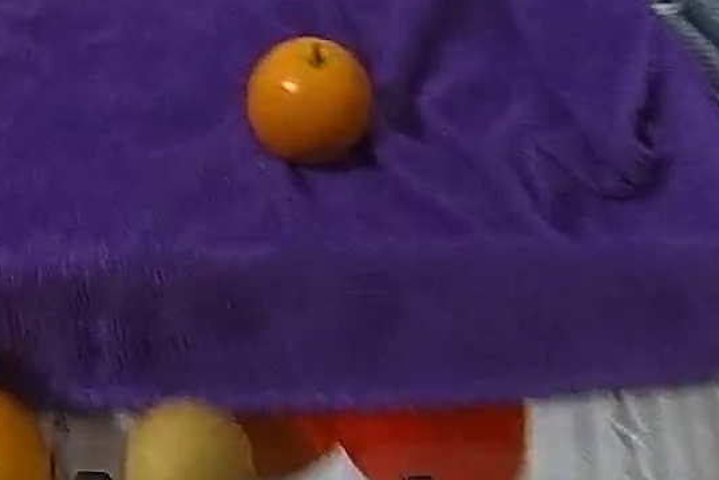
Reading across the image the way English is read, which one comes later, the smaller orange near (308, 91) or the small round yellowish fruit near (189, 455)? Return JSON.
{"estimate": "the smaller orange"}
Viewed from the camera, which direction does the small round yellowish fruit near (189, 455) move if it trades places with the smaller orange near (308, 91): right or left? Return JSON.
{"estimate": "right"}
